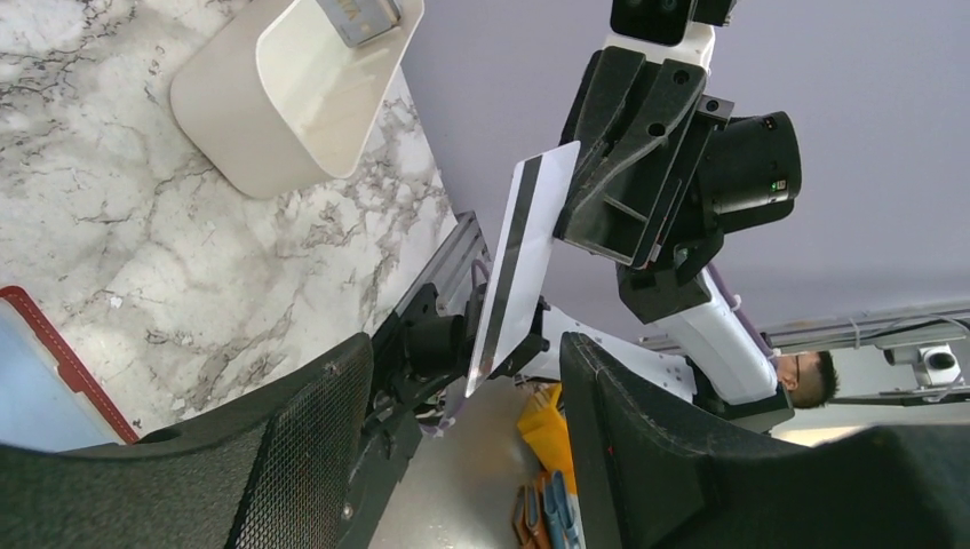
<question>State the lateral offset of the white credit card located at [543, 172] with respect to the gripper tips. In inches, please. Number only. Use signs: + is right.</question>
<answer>1.0</answer>
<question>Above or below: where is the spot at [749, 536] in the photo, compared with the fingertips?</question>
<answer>Below.</answer>
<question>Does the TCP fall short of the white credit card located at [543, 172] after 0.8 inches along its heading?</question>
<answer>Yes.</answer>
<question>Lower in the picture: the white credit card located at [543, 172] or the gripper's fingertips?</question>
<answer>The gripper's fingertips.</answer>
